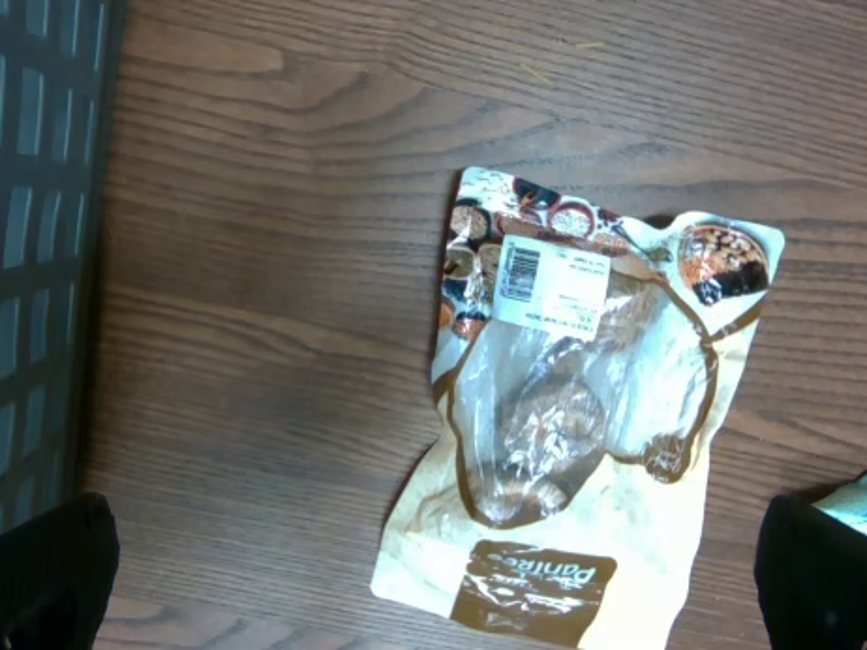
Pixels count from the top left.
> Tell me whether the jaws would still fall short of the packet @ (599,312) once pushed 400 millimetres along their axis. Return a boolean.
false
> How far across, left or right, is the packet @ (599,312) from the jaws (millimetres)? A rough figure will do. Write numbers in words.
right: seventy-eight millimetres
> If we only count the gripper's forward direction, how far is the white barcode label @ (552,277) from the fingertips (millimetres)? A rough figure will do. Write numbers in words.
one hundred eighty-three millimetres
> Is the robot's tool lined up with the white barcode label @ (552,277), allowing 30 millimetres of error? Return a boolean.
false
